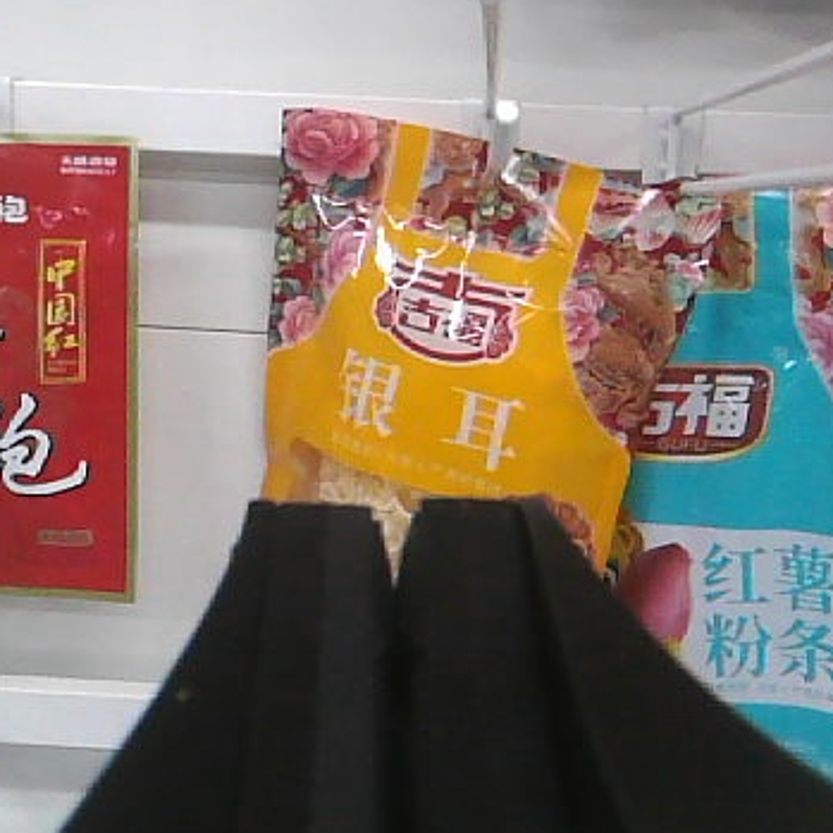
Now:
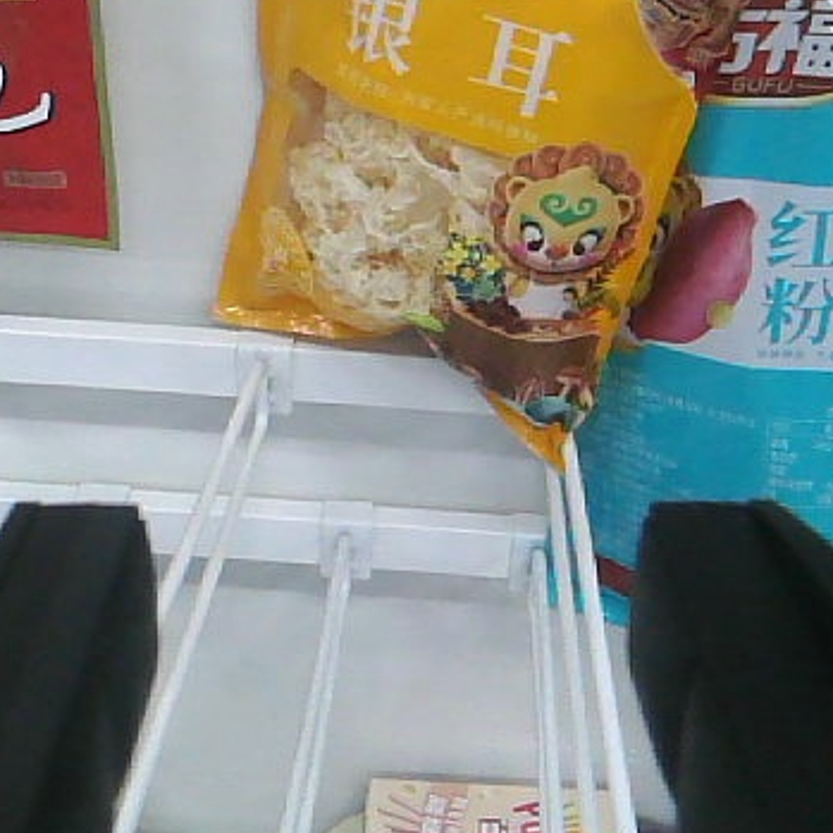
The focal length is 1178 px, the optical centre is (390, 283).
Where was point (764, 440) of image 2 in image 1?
hidden
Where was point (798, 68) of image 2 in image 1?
[709, 430]
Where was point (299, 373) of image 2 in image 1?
hidden
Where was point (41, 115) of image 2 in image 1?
[77, 480]
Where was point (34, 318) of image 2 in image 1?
[46, 677]
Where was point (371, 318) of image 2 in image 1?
hidden
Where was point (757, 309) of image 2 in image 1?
[702, 644]
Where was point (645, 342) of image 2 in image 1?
hidden
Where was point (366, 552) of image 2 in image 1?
out of view
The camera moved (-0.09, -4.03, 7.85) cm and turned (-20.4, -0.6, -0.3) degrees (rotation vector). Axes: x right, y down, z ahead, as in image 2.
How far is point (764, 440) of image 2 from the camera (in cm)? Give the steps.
In image 1: hidden, so can't triangulate
Estimated depth ≈ 45.0 cm
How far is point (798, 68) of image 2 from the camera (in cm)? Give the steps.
In image 1: (709, 430)
Lens distortion: small
With the camera's turn undone = (709, 430) rotated by (20.4, 0.6, 0.3) degrees = (729, 6)
Parallax in x = 729 - 798 = -69 px
Pixels from centre = 729 - 390 = 339 px
Depth = (focal length · move right - pixels from centre · move ahead) / parallax = (1178 · (-0.09) - 339 · 7.85) / (-69) = (-106.02 - 2661.15) / (-69) = -2767.17 / (-69) = 40.1 cm
